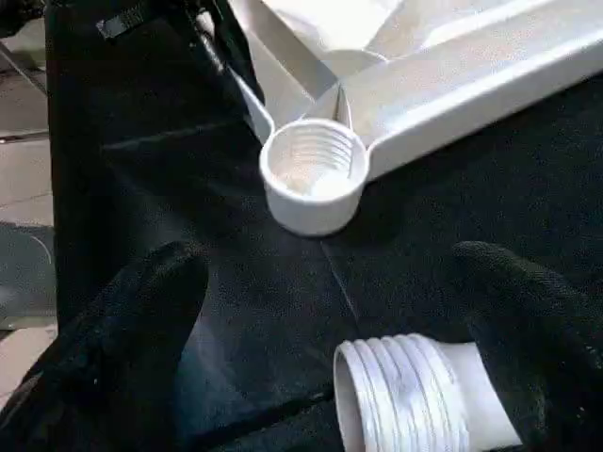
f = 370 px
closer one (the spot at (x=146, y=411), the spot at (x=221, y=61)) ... the spot at (x=146, y=411)
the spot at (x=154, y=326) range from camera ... 2.9 inches
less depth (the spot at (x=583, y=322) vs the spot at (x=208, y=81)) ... the spot at (x=583, y=322)
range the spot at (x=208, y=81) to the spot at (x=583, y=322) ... 12.5 inches
